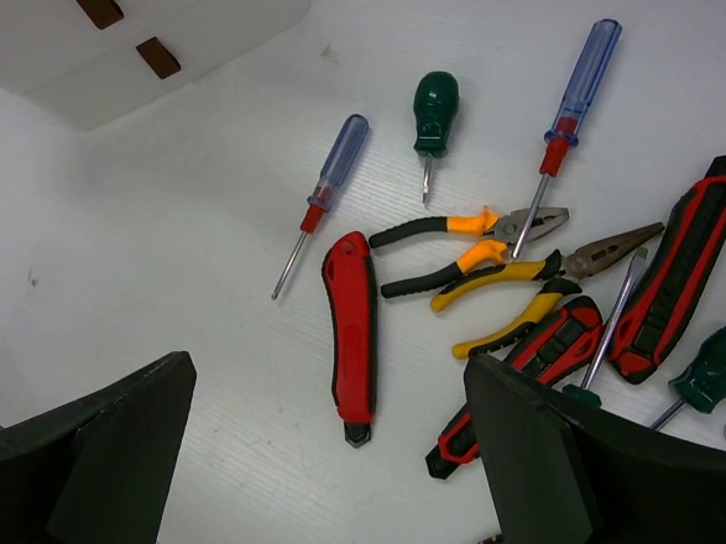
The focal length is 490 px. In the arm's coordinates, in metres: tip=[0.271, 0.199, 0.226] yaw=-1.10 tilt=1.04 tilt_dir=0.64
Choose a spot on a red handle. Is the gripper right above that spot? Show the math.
Red handle: at (661, 306)
Spot straight below the gripper: (413, 369)
Gap right in the image ≈ 0.160 m
Gap up in the image ≈ 0.039 m
Image right, in the arm's axes = (cos(yaw), sin(yaw)) = (cos(-1.10), sin(-1.10)) = (0.454, -0.891)
Image up, in the arm's axes = (-sin(yaw), cos(yaw)) = (0.891, 0.454)
Move = gap right × image right + gap up × image up = 0.160 × (0.454, -0.891) + 0.039 × (0.891, 0.454) = (0.107, -0.125) m
New position = tip + move = (0.271, 0.199) + (0.107, -0.125) = (0.378, 0.074) m
Distance to move = √(0.107² + (-0.125)²) = 0.165 m
Lined up (within 0.02 m)? 0.165 ≥ 0.02, so no
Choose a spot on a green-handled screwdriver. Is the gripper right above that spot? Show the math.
Green-handled screwdriver: at (435, 104)
Spot straight below the gripper: (413, 369)
Gap right in the image ≈ 0.026 m
Gap up in the image ≈ 0.191 m
Image right, in the arm's axes = (cos(yaw), sin(yaw)) = (cos(-1.10), sin(-1.10)) = (0.454, -0.891)
Image up, in the arm's axes = (-sin(yaw), cos(yaw)) = (0.891, 0.454)
Move = gap right × image right + gap up × image up = 0.026 × (0.454, -0.891) + 0.191 × (0.891, 0.454) = (0.182, 0.064) m
New position = tip + move = (0.271, 0.199) + (0.182, 0.064) = (0.453, 0.263) m
Distance to move = √(0.182² + 0.064²) = 0.193 m
Lined up (within 0.02 m)? 0.193 ≥ 0.02, so no
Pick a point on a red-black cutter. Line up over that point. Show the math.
Red-black cutter: at (348, 268)
Spot straight below the gripper: (413, 369)
Gap right in the image ≈ -0.044 m
Gap up in the image ≈ 0.075 m
Image right, in the arm's axes = (cos(yaw), sin(yaw)) = (cos(-1.10), sin(-1.10)) = (0.454, -0.891)
Image up, in the arm's axes = (-sin(yaw), cos(yaw)) = (0.891, 0.454)
Move = gap right × image right + gap up × image up = -0.044 × (0.454, -0.891) + 0.075 × (0.891, 0.454) = (0.047, 0.073) m
New position = tip + move = (0.271, 0.199) + (0.047, 0.073) = (0.318, 0.272) m
Distance to move = √(0.047² + 0.073²) = 0.087 m
Lined up before the move (within 0.02 m)? 0.087 ≥ 0.02, so no
